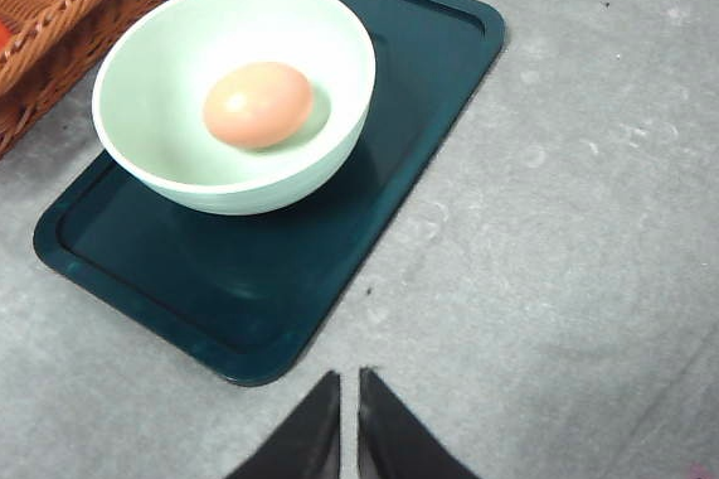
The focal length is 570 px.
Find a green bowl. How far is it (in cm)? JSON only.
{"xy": [155, 96], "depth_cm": 29.9}
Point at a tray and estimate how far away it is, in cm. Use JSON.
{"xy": [251, 293], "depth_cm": 28.2}
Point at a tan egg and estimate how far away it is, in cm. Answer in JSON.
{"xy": [258, 102], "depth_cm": 28.7}
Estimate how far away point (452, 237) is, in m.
0.290
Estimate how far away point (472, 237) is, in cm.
28.9
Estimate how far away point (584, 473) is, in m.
0.236
